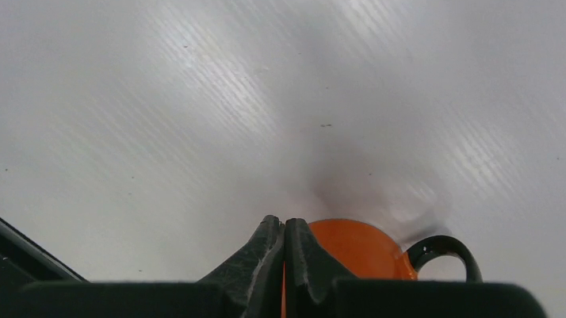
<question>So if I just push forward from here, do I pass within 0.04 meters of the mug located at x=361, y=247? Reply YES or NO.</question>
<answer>NO</answer>
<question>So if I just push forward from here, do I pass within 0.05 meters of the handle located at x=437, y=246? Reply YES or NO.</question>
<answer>NO</answer>
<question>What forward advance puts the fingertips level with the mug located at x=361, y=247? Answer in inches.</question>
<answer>0.4 inches or so.</answer>
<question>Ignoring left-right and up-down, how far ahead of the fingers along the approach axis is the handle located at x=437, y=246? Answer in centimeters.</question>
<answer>Around 1.4 centimeters to go.</answer>
